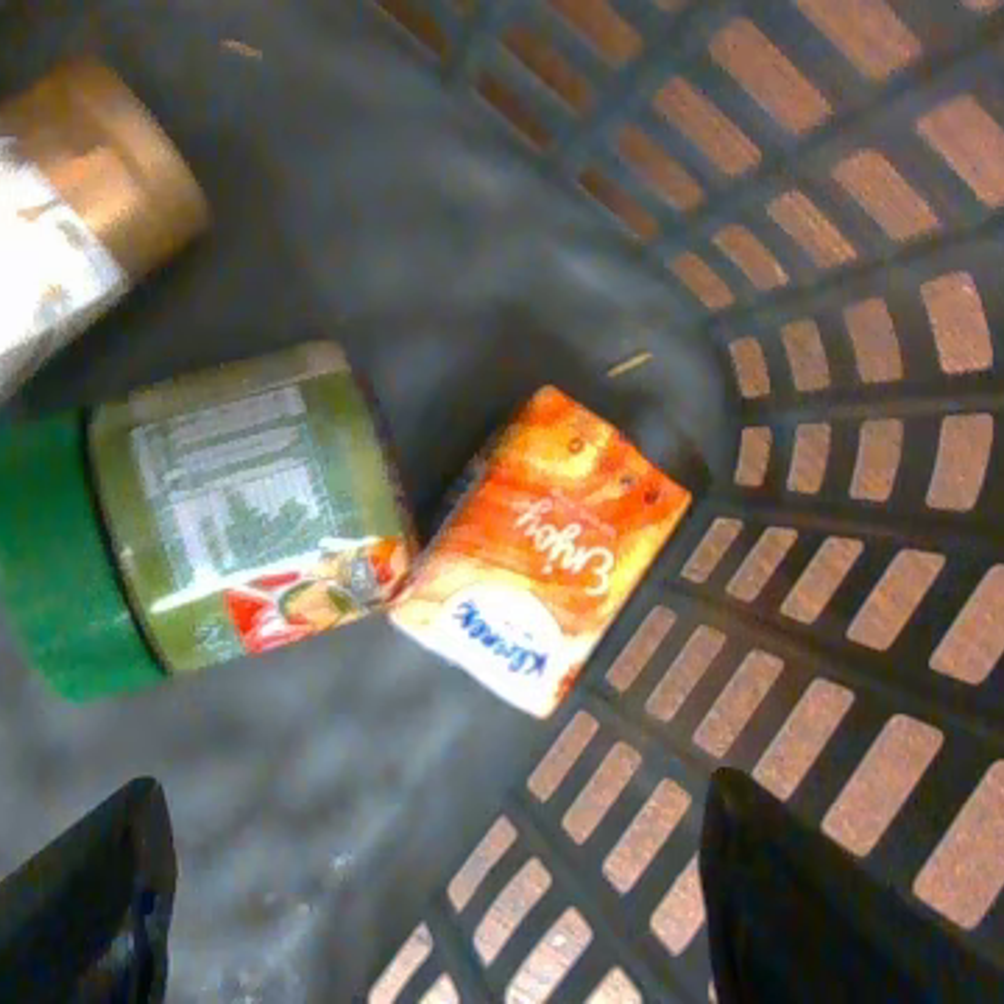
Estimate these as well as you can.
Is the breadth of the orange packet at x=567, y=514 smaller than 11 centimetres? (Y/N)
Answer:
Y
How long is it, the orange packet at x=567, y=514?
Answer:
approximately 7.6 centimetres
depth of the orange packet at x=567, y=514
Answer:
approximately 24.3 centimetres
